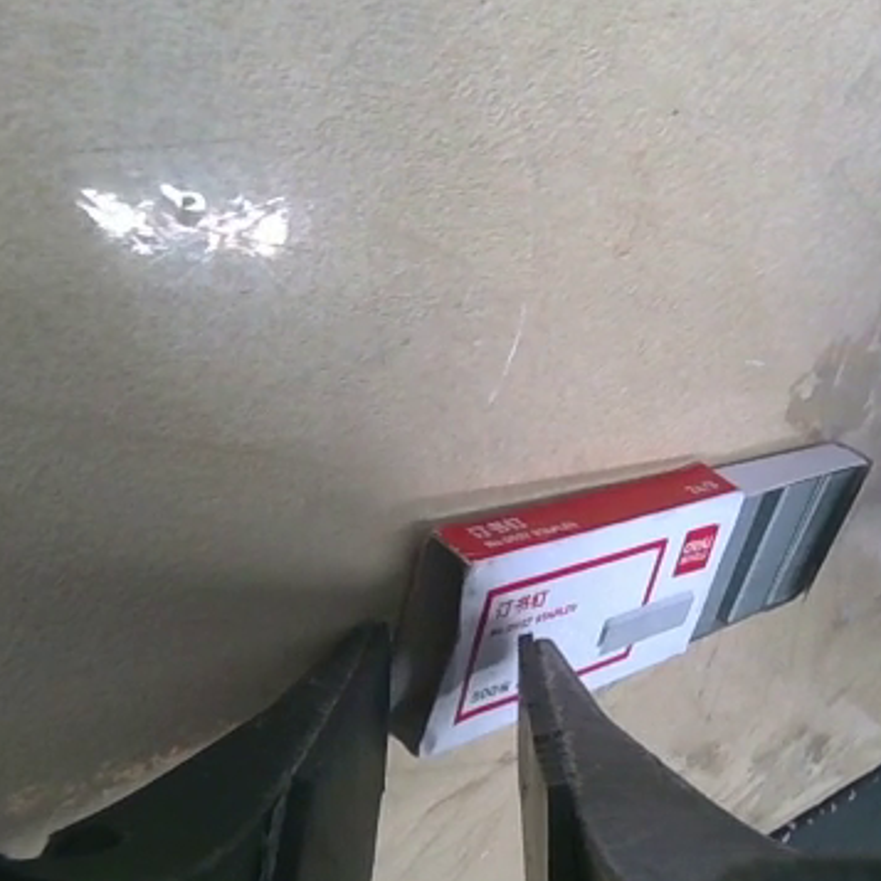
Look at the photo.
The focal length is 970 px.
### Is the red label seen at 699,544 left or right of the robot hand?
right

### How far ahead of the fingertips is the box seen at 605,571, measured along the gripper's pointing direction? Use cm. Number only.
1.7

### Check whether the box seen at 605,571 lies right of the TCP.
Yes

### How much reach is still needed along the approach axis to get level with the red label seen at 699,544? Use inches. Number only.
1.2

